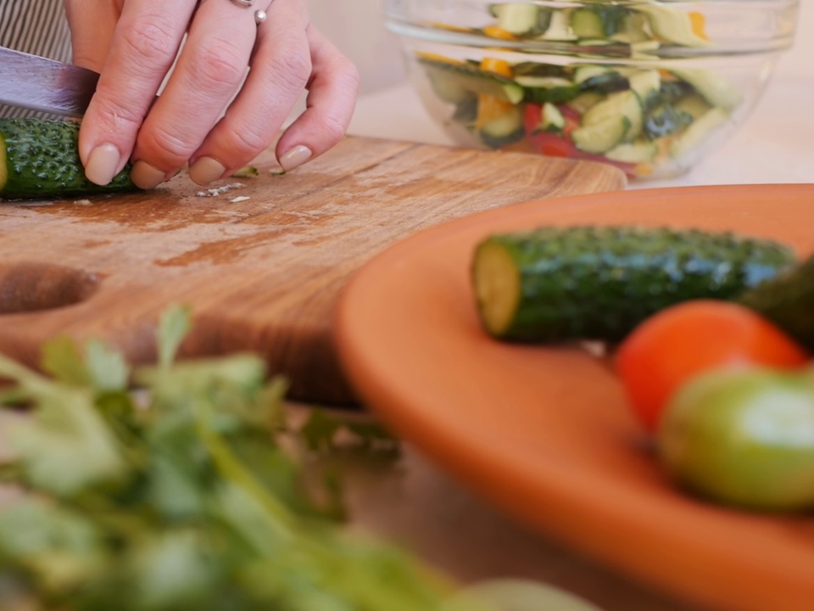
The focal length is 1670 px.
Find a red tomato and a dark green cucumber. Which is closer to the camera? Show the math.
Red tomato: pixel (697, 350), depth ~ 40.7 cm
Dark green cucumber: pixel (609, 277), depth ~ 47.9 cm
Comparison: 40.7 < 47.9
Answer: red tomato
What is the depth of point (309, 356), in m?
0.522
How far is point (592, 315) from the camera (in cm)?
48.2
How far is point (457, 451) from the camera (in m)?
0.383
